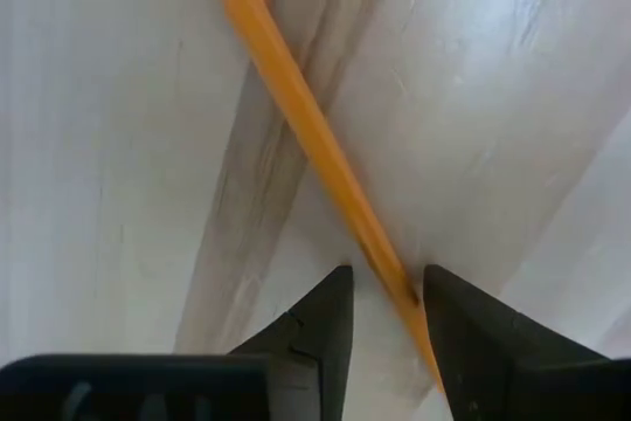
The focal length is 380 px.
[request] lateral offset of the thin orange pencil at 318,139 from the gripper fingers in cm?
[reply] 1.9 centimeters left
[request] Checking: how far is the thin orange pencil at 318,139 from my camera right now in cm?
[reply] roughly 8.3 centimeters
